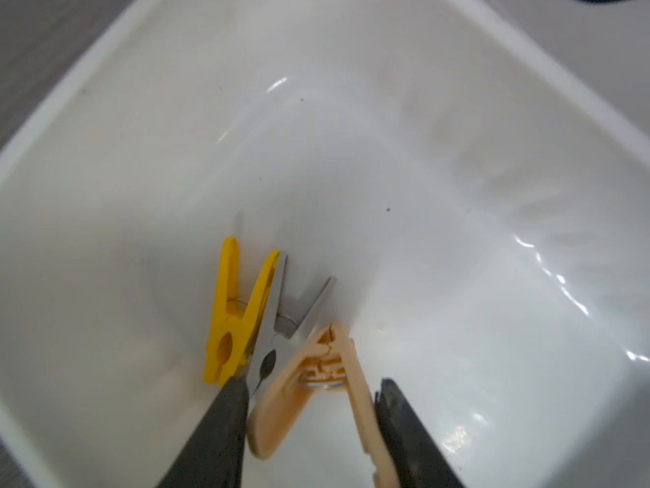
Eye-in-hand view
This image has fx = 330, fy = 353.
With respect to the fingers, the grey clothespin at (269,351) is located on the left.
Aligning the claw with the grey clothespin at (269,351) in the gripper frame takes 2.2 cm left and 2.2 cm down.
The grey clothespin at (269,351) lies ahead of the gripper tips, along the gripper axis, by 3.3 cm.
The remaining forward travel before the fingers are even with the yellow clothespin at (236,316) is 4.0 cm.
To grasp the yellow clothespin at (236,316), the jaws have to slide left.
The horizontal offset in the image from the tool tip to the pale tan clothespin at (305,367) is 0.6 cm left.
